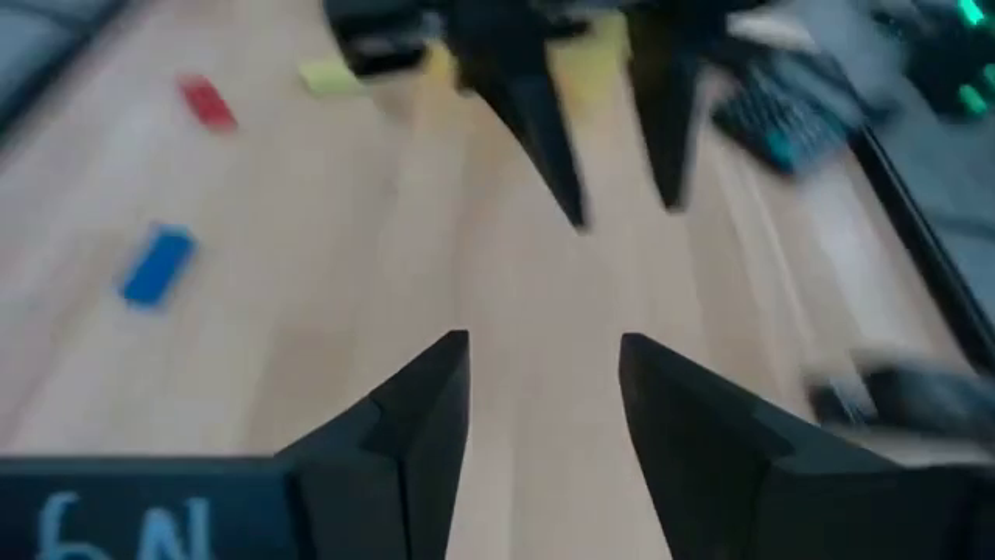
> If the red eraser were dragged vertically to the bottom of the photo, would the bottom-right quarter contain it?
No.
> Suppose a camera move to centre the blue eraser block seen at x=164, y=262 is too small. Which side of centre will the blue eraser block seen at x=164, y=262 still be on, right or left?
Left.
